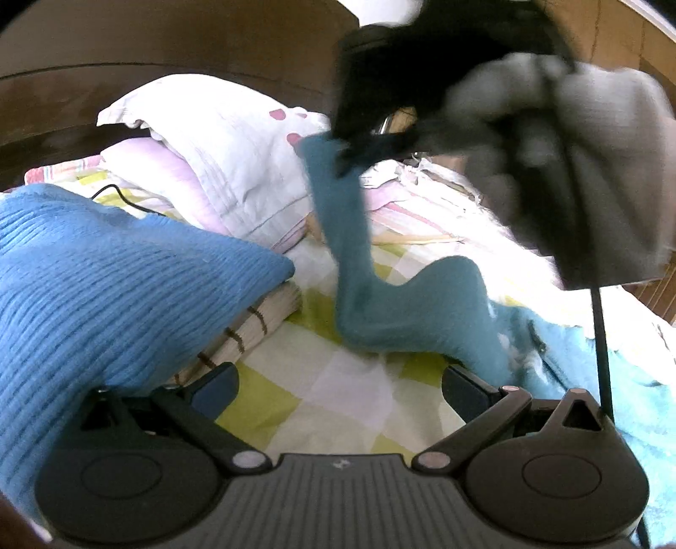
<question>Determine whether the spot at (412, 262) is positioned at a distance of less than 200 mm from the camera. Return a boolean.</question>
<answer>False</answer>
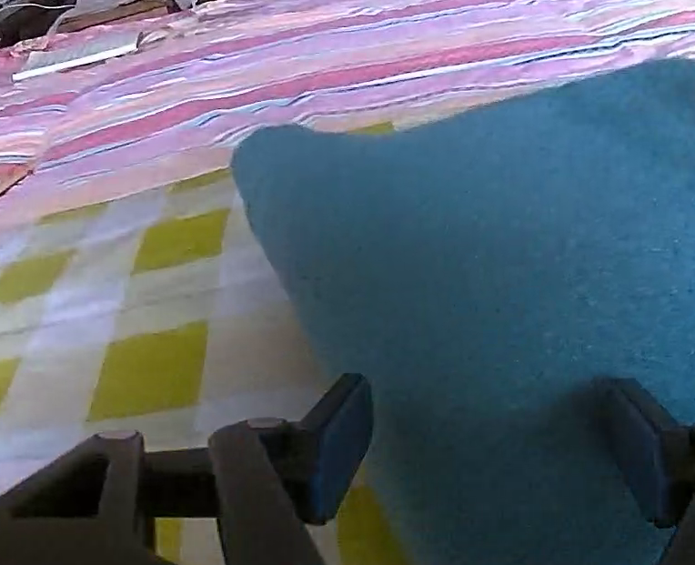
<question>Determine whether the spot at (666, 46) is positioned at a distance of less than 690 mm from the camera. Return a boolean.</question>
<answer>True</answer>
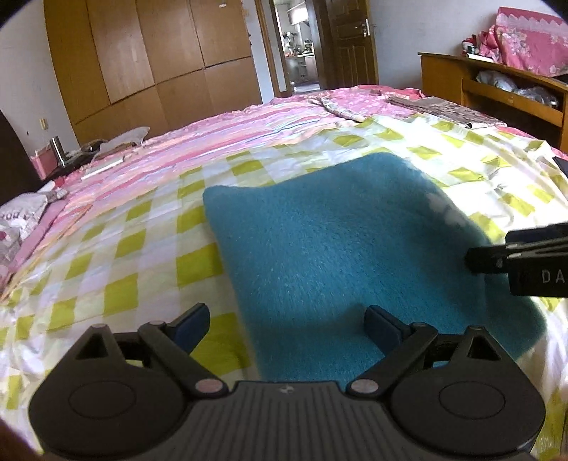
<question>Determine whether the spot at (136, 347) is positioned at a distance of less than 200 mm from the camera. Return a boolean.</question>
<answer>True</answer>
